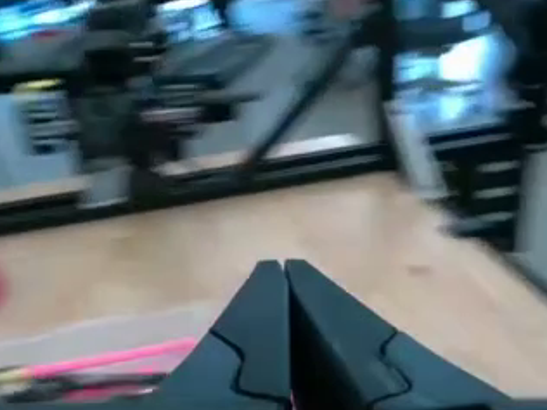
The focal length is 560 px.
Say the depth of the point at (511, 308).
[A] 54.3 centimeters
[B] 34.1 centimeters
A
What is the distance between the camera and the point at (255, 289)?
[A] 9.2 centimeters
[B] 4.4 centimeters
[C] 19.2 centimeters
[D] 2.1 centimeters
A
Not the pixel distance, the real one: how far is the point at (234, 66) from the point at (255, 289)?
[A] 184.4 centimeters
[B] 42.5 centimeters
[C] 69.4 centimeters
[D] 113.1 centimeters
D
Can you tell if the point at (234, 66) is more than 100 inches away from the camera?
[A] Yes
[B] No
B
